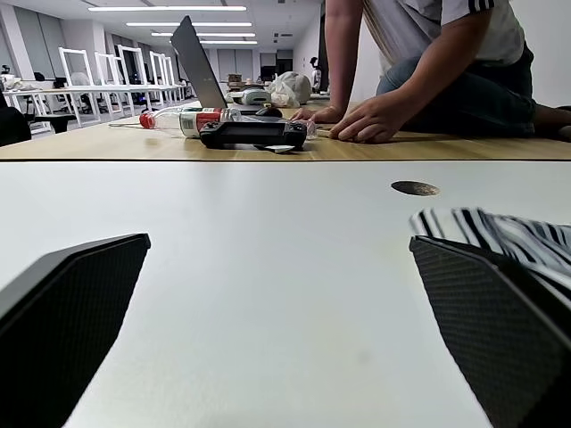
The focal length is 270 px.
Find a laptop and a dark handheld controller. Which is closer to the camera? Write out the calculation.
Laptop: at (185, 40), depth: about 62.4 cm
Dark handheld controller: at (217, 134), depth: about 50.0 cm
Comparison: 50.0 < 62.4
Closer to the camera: dark handheld controller
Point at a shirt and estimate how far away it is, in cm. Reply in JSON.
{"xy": [403, 26], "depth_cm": 74.9}
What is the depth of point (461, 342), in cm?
6.8
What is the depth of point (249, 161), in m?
0.430
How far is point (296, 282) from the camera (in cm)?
17.2
